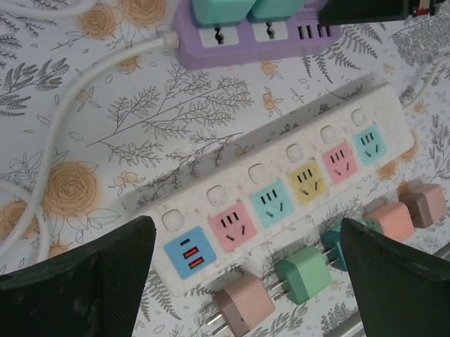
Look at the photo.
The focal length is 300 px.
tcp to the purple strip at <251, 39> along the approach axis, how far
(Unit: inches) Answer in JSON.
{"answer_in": 7.2}
